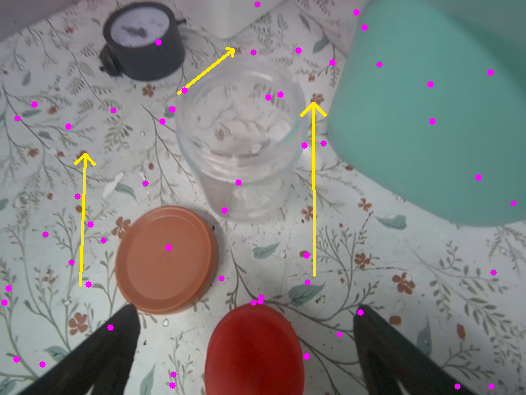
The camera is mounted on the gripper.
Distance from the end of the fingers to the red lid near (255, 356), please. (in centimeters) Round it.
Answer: About 7 centimetres.
